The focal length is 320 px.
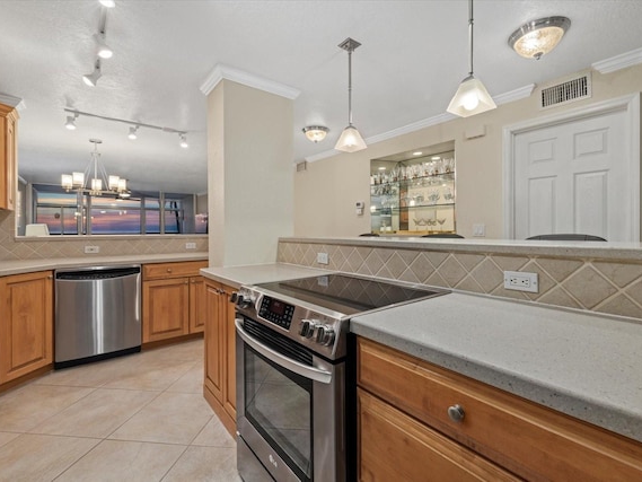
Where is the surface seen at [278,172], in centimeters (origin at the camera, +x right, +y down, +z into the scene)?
(-36, -58, 272)

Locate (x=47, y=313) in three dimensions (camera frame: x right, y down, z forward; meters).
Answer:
(-2.23, 0.59, 2.69)

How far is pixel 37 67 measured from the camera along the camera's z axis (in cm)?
247

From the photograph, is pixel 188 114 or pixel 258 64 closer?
pixel 258 64

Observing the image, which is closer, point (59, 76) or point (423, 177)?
point (59, 76)

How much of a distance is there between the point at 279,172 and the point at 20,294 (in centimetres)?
215

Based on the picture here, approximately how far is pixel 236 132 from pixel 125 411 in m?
2.09

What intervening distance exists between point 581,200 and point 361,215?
2.48m

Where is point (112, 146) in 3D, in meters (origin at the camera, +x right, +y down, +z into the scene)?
(-3.13, -1.42, 4.90)

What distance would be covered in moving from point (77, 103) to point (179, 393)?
2.89 m

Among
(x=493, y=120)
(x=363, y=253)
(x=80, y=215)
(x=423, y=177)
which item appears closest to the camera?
(x=363, y=253)

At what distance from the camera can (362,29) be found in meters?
2.01

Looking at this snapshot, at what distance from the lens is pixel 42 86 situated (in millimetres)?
2790

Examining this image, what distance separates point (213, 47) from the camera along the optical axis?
2.20 metres

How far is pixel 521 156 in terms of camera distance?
290cm

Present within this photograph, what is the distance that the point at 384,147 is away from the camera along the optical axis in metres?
4.14

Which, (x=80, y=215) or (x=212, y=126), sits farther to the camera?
(x=80, y=215)

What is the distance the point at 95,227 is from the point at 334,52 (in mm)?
11854

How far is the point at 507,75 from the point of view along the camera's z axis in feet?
8.46

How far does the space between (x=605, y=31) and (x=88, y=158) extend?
23.2 feet

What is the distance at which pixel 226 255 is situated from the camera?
244 cm

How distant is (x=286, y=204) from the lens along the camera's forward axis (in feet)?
9.05

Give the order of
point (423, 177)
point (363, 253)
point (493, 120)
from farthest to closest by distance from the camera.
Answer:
point (423, 177), point (493, 120), point (363, 253)
